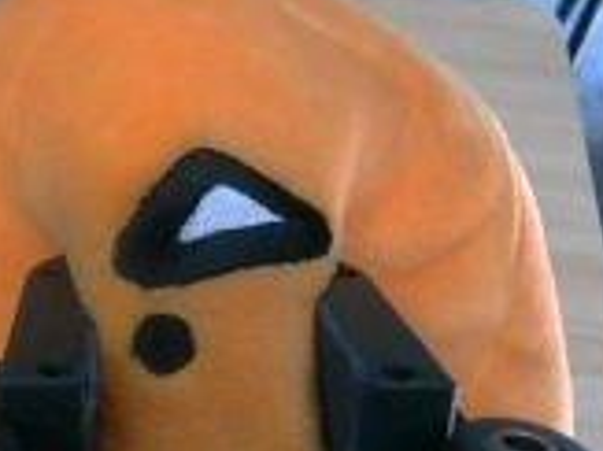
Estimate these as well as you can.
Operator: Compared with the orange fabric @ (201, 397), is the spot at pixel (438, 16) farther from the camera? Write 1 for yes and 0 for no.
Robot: 1
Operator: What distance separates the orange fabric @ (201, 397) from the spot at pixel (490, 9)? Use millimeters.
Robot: 325mm
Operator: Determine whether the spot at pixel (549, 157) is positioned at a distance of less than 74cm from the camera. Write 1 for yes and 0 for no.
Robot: 1
